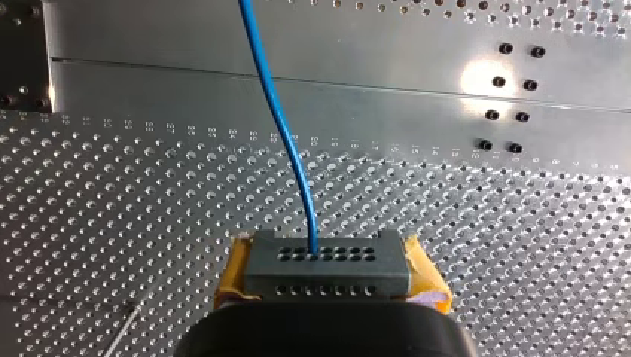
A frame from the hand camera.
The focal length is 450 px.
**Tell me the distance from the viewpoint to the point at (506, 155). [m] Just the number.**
0.444

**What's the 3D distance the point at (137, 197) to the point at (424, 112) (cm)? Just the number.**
29.8

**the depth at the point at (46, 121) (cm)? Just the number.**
43.2

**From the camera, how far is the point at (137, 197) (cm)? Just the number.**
45.6

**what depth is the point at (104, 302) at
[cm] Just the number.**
49.3

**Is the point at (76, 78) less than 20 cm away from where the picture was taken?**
no

